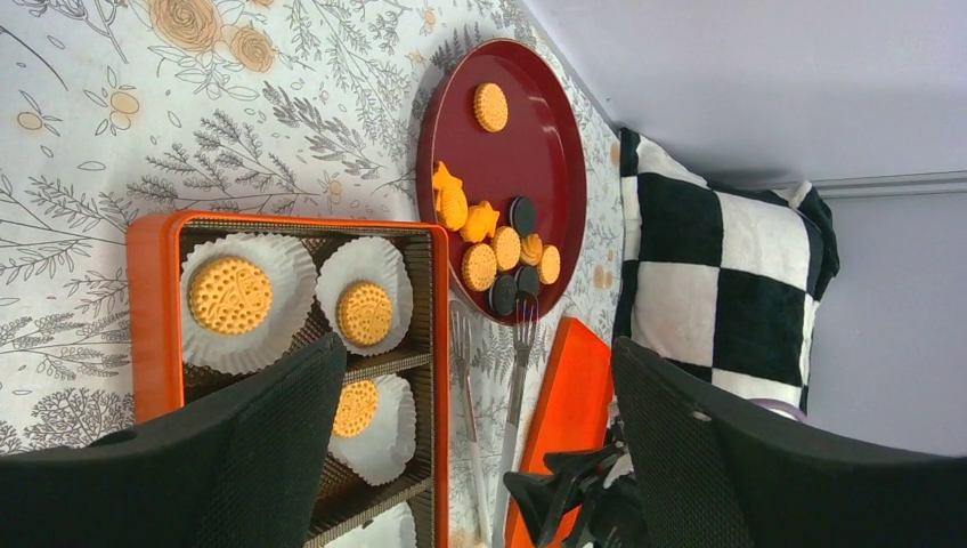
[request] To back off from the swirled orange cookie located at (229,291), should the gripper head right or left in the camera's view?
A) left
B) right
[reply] B) right
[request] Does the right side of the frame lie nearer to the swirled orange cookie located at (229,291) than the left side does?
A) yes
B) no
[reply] B) no
